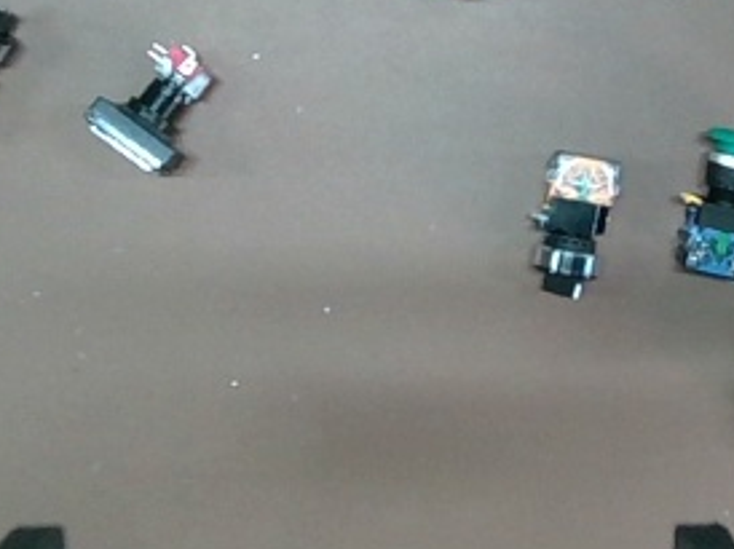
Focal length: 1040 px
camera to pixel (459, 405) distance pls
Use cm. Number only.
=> 59.0
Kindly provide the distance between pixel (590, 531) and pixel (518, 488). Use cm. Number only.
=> 4.9
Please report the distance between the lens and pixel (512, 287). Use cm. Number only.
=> 57.7
